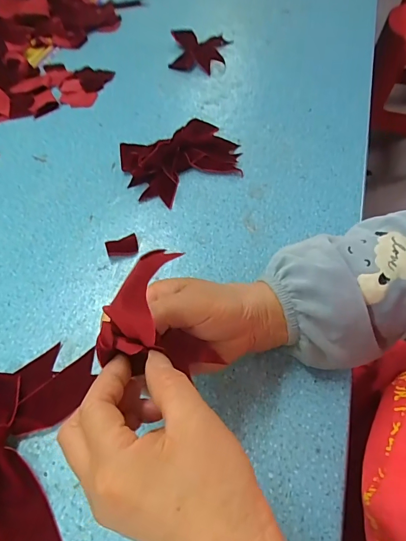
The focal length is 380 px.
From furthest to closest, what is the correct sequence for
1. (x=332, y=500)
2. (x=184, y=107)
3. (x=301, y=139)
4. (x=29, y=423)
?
(x=184, y=107)
(x=301, y=139)
(x=29, y=423)
(x=332, y=500)

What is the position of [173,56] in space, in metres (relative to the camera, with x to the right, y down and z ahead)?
(-0.051, -0.369, 0.651)

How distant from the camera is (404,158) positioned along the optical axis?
1.414 metres

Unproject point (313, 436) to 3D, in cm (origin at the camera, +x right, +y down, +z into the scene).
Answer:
(8.8, 13.2, 30.1)

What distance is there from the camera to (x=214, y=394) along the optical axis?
321mm

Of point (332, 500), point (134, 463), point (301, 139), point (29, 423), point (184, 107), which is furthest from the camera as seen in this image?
point (184, 107)

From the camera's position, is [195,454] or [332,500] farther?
[332,500]

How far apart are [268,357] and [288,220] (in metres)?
0.169

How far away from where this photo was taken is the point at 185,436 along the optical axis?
0.593 feet

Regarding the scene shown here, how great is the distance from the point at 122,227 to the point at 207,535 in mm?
325

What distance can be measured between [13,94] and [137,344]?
532mm

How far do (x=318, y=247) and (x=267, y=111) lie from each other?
0.318 metres

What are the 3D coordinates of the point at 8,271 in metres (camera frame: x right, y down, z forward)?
(-0.205, 0.001, 0.398)

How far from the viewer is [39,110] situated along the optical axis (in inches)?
21.64

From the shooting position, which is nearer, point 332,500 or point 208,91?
point 332,500

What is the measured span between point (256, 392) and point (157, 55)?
0.580 meters

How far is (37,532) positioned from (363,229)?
1.164ft

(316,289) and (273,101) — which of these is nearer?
(316,289)

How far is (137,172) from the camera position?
0.451 metres

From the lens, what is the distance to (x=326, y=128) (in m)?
0.521

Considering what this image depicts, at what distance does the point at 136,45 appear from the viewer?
663 millimetres

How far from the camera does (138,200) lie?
1.486ft

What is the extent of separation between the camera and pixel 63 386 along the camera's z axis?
0.327m
